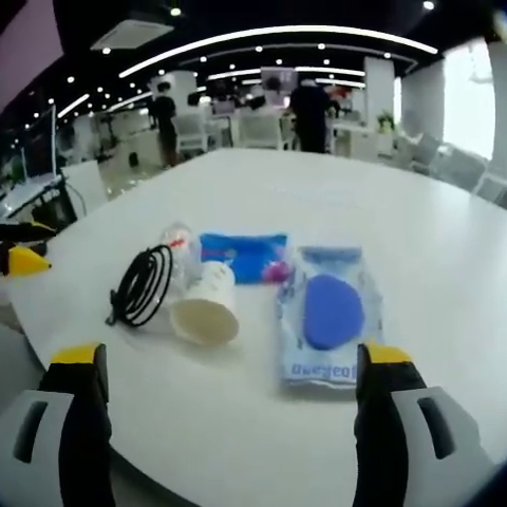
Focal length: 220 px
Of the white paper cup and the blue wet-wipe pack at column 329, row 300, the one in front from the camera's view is the white paper cup.
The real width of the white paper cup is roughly 6 centimetres.
